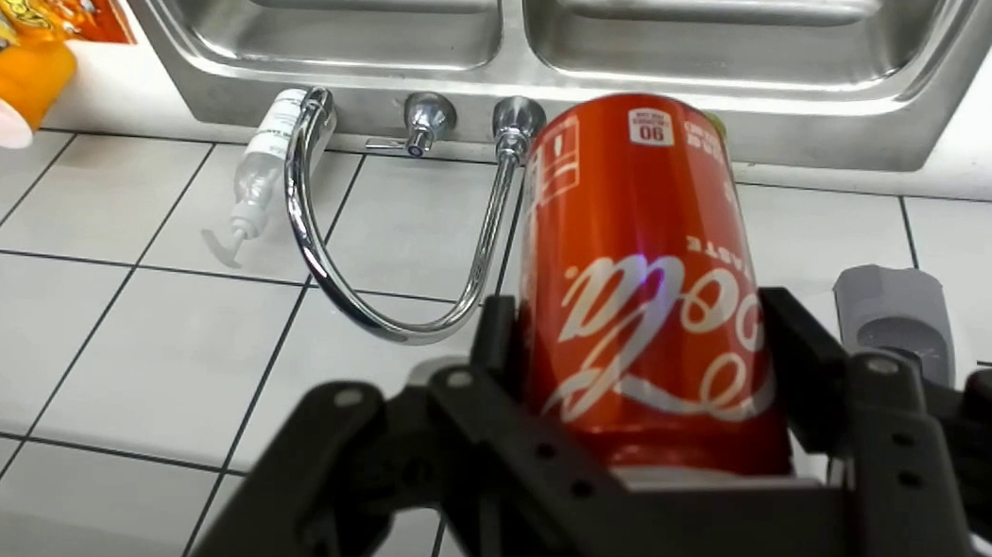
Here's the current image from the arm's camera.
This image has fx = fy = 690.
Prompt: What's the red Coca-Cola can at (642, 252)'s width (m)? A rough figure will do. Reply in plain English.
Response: Around 0.05 meters across.

